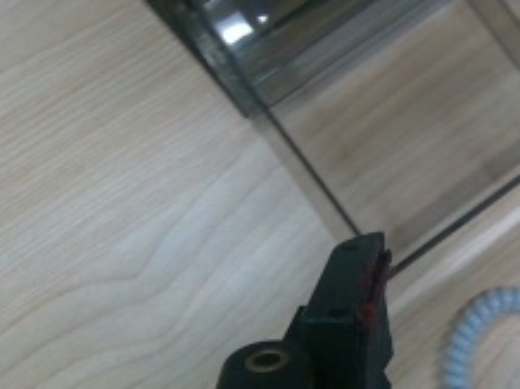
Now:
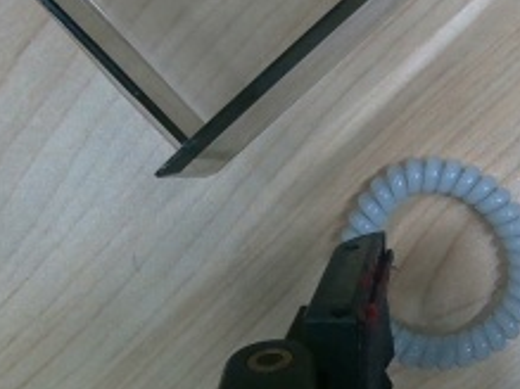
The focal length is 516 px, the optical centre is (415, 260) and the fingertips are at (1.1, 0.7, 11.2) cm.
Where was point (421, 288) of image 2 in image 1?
[503, 382]
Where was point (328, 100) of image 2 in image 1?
[450, 241]
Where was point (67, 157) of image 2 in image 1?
[267, 262]
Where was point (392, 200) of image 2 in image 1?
[491, 315]
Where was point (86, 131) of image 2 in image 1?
[286, 241]
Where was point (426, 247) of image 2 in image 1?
[510, 354]
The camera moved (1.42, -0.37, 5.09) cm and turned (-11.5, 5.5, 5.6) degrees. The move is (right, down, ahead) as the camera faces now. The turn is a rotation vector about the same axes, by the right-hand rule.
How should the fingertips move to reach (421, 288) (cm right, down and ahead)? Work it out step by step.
Same point in image 1: (503, 382)
Lens distortion: small
Without the rotation = (503, 382) rotated by (11.5, -5.5, -5.6) degrees = (457, 269)
Disparity in x = 457 − 421 = 36 px
Pixels from centre = 457 − 415 = 42 px
Depth = (focal length × move right − pixels from centre × move ahead) ÷ disparity = (516 × 1.42 − 42 × 5.09) ÷ 36 = (732.72 − 213.78) ÷ 36 = 518.94 ÷ 36 = 14.4 cm
Right of the camera = (x − centre x) × depth ÷ focal length = (421 − 415) × 14.4 ÷ 516 = 0.2 cm
Down from the camera = (y − centre y) × depth ÷ focal length = (288 − 260) × 14.4 ÷ 516 = 0.8 cm
From the fingertips = (right, down, depth) − fingertips = (0.2, 0.8, 14.4) − (1.1, 0.7, 11.2) = (-0.9, 0.1, 3.2) cm
Would the fingertips close on that exact spot? no
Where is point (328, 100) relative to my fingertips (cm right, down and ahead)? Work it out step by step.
Same point in image 1: (450, 241)
Lens distortion: small
Without the rotation = (450, 241) rotated by (11.5, -5.5, -5.6) degrees = (393, 134)
Disparity in x = 393 − 328 = 65 px
Pixels from centre = 393 − 415 = -22 px
Depth = (focal length × move right − pixels from centre × move ahead) ÷ disparity = (516 × 1.42 − (-22) × 5.09) ÷ 65 = (732.72 − (-111.98)) ÷ 65 = 844.7 ÷ 65 = 13.0 cm
Right of the camera = (x − centre x) × depth ÷ focal length = (328 − 415) × 13.0 ÷ 516 = -2.2 cm
Down from the camera = (y − centre y) × depth ÷ focal length = (100 − 260) × 13.0 ÷ 516 = -4.0 cm
From the fingertips = (right, down, depth) − fingertips = (-2.2, -4.0, 13.0) − (1.1, 0.7, 11.2) = (-3.3, -4.7, 1.8) cm
Would the fingertips close on that exact spot? no
